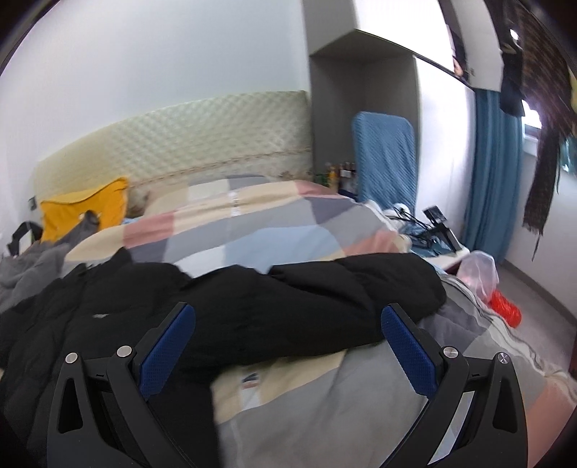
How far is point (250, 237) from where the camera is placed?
0.545m

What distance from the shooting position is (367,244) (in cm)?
49.5

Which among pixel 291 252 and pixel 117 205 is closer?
pixel 291 252

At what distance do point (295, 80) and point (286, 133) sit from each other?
1.138 ft

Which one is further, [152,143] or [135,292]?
[152,143]

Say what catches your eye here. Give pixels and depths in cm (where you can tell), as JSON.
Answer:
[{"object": "blue-covered chair", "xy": [384, 158], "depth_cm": 82.4}, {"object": "blue curtain", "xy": [494, 173]}, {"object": "plastic bag", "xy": [483, 274]}]

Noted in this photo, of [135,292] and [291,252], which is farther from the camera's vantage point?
[291,252]

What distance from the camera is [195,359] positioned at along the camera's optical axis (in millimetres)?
242

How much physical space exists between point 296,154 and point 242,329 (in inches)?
40.36

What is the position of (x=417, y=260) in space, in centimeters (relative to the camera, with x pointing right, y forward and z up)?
(25.2, 37.4, -3.8)

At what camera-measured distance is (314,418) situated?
0.189 m

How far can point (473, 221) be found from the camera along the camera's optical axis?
1.210m

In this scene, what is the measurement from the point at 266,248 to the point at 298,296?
0.764 ft

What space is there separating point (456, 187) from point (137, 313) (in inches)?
63.48

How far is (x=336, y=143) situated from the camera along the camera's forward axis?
1165mm

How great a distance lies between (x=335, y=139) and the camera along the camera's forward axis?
3.781 feet

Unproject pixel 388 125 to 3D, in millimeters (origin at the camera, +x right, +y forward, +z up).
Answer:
(432, 779, 487)

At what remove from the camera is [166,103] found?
2.803 ft
